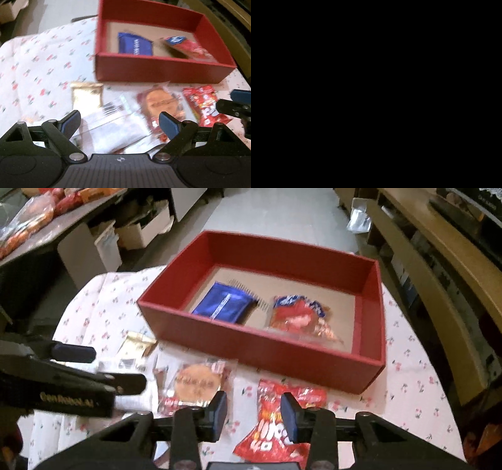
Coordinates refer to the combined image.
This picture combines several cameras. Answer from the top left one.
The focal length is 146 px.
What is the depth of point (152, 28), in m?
0.353
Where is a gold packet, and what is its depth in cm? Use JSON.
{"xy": [86, 94], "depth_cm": 22.5}
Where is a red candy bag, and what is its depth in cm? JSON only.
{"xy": [205, 104], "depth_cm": 23.3}
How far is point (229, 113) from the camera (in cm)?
12.8
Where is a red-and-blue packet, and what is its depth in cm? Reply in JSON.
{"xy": [189, 47], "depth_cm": 26.2}
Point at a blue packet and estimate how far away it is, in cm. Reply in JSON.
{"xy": [134, 45], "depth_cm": 28.8}
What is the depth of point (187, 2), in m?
0.547
